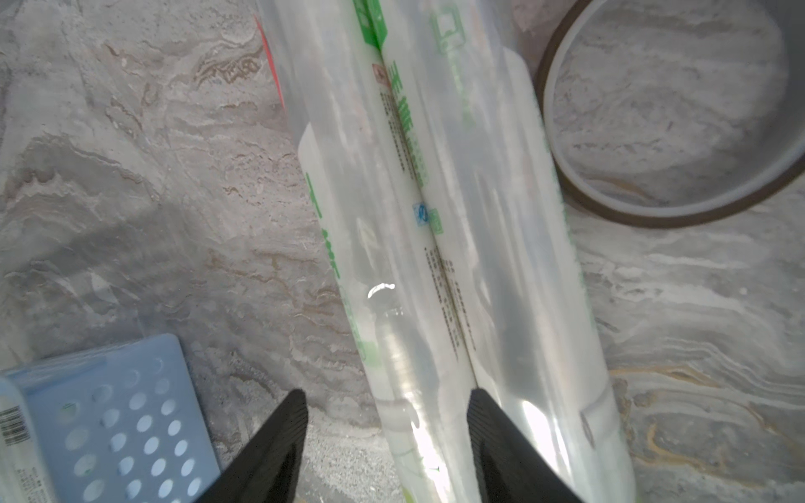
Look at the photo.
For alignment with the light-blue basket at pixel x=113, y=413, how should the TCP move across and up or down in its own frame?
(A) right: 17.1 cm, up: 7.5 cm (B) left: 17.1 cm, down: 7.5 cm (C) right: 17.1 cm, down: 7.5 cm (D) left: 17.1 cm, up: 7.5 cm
(B) left: 17.1 cm, down: 7.5 cm
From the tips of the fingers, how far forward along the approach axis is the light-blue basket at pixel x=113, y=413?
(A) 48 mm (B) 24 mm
(A) 48 mm
